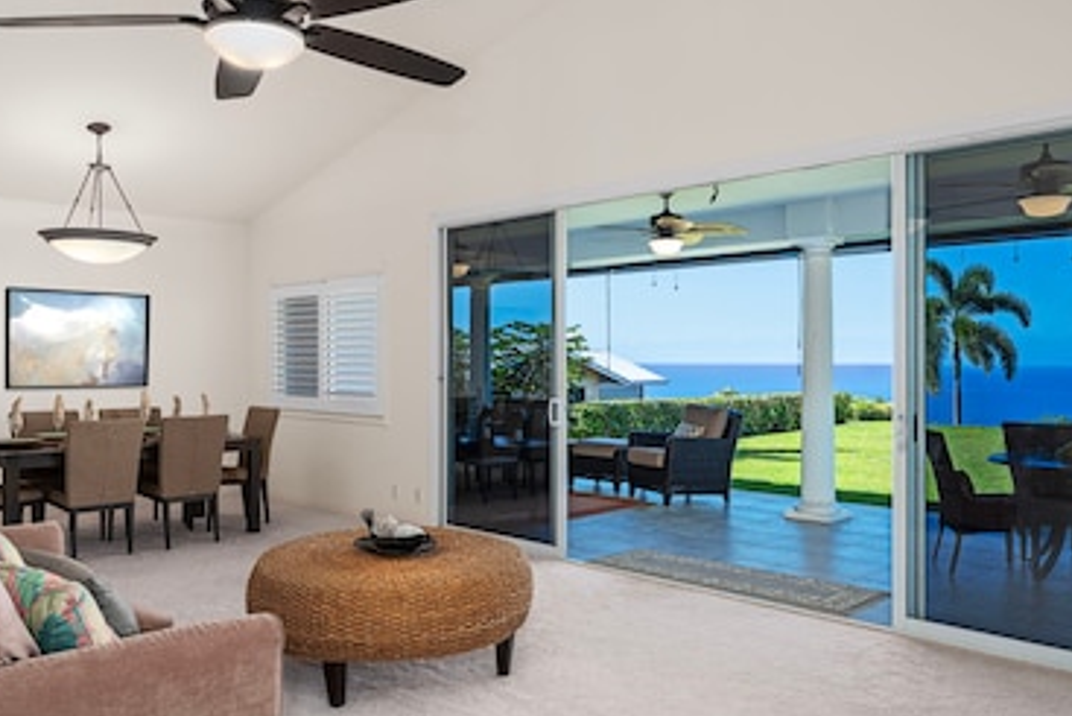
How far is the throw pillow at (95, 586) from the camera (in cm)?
235.2
